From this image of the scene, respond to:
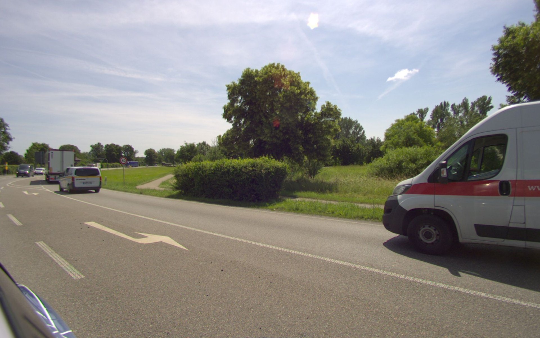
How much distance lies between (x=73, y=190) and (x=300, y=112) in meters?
15.9

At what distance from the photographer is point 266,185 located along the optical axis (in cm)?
1237

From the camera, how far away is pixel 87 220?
854 centimetres

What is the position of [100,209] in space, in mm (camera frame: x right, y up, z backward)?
(-6773, -1627, -11479)

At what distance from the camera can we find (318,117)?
19.0 metres

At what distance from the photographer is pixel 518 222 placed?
13.2 feet

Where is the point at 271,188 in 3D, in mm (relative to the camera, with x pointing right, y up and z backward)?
(274, -888, -12598)

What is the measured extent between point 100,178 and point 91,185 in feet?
2.43

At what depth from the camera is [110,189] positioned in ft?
80.3

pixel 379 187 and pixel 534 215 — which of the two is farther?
pixel 379 187

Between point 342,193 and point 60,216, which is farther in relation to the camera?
point 342,193

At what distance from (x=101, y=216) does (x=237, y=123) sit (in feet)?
42.4

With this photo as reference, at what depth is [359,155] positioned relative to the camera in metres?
45.5

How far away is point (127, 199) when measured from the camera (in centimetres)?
1597

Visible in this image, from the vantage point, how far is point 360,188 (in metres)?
15.9

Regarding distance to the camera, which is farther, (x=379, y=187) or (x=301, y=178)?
(x=301, y=178)

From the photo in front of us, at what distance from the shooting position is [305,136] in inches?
773

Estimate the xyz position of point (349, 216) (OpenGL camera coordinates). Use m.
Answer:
(2.65, -1.49, -8.88)

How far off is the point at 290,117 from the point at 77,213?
1213 centimetres

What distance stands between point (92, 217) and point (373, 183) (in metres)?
14.2

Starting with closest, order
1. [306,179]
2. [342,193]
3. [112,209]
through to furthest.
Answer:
[112,209] → [342,193] → [306,179]

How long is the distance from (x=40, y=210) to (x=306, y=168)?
21940mm

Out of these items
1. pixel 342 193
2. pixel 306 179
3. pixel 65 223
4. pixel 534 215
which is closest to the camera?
pixel 534 215
